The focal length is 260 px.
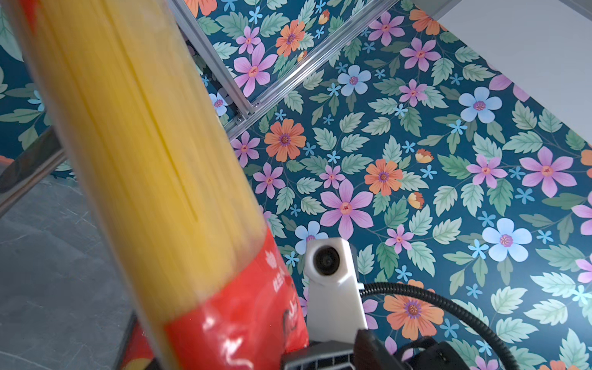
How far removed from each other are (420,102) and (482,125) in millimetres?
143

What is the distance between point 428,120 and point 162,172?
71.6 cm

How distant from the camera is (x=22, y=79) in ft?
1.208

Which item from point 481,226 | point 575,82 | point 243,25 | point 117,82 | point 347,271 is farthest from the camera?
point 575,82

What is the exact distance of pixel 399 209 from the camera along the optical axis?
0.634 m

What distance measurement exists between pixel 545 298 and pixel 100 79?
0.769m

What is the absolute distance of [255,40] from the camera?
58.4 centimetres

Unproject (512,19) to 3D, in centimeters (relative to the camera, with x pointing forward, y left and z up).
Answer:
(71.9, -54.7, 39.1)

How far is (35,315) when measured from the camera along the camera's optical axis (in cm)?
31.3

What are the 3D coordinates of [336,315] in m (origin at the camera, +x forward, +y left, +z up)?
(0.196, -0.031, -0.094)

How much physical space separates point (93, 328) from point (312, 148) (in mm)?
581

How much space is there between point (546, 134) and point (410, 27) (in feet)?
1.303

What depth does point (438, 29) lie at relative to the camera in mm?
714

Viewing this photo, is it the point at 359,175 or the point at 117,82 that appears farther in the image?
the point at 359,175

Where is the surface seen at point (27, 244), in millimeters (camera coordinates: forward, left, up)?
(361, 415, -86)

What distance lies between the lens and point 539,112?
24.60 inches

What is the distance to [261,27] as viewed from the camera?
0.570 meters

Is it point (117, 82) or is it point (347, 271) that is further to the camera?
point (347, 271)

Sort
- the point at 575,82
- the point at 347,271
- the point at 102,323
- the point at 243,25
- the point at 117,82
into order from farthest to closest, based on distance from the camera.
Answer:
the point at 575,82
the point at 243,25
the point at 102,323
the point at 347,271
the point at 117,82

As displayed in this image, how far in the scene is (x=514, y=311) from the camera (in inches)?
21.62

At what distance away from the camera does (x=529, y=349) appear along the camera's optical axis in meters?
0.531

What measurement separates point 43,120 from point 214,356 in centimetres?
57.8

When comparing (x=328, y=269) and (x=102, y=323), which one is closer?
(x=328, y=269)
